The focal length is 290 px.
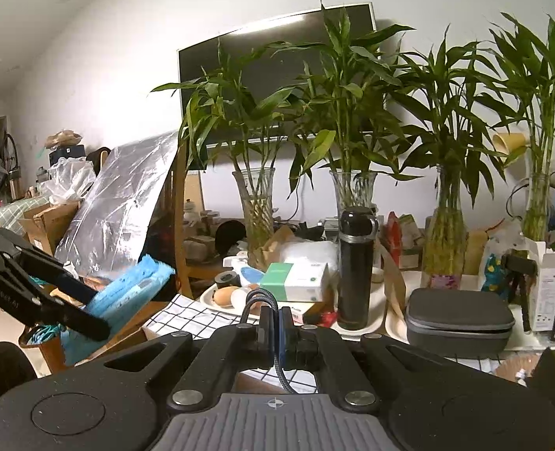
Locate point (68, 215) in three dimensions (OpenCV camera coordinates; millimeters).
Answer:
(-824, -52, 950)

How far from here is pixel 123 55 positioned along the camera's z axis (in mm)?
1452

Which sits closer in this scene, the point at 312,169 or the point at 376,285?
the point at 376,285

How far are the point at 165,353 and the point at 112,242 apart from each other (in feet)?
2.89

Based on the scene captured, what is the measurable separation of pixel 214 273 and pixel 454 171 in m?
0.90

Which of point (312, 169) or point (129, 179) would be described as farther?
point (312, 169)

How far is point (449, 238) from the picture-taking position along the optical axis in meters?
0.58

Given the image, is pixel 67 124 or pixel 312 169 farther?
pixel 67 124

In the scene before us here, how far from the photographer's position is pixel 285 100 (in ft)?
1.94

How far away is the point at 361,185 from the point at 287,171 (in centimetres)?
73.0

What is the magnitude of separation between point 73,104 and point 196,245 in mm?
1720

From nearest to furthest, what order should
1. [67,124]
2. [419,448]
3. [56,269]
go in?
[419,448] → [56,269] → [67,124]

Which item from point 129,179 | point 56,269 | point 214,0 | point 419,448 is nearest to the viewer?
point 419,448

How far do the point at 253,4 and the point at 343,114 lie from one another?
101.7cm

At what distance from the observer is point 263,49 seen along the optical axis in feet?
1.72

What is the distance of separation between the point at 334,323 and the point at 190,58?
4.385ft

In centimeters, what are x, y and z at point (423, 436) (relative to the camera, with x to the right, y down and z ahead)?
(2.7, 3.8, 3.9)

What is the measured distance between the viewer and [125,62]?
4.774ft

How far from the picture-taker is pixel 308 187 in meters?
1.30

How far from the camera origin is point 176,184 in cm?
92.6

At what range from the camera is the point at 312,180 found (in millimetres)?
1281

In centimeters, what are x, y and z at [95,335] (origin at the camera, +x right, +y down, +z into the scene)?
(-14.3, 8.4, 18.6)

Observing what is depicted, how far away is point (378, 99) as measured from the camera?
22.48 inches
